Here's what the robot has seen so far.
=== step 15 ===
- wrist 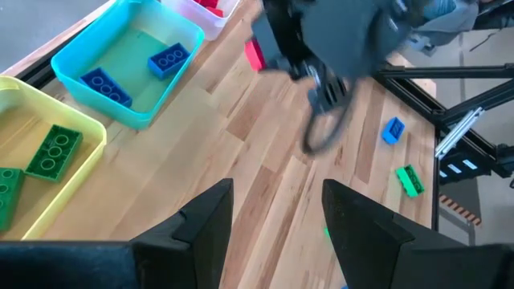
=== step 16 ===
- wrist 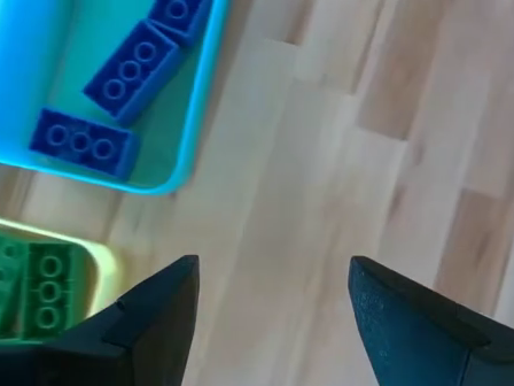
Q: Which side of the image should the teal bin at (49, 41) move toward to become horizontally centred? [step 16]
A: right
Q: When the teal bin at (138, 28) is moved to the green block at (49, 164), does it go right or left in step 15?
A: left
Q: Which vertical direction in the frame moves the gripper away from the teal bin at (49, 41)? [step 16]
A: down
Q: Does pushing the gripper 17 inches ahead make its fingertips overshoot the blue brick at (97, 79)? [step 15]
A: yes
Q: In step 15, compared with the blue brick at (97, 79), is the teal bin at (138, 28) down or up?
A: up
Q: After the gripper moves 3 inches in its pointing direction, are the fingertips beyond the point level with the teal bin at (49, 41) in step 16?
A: no
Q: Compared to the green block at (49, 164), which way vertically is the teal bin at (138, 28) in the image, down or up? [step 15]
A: up
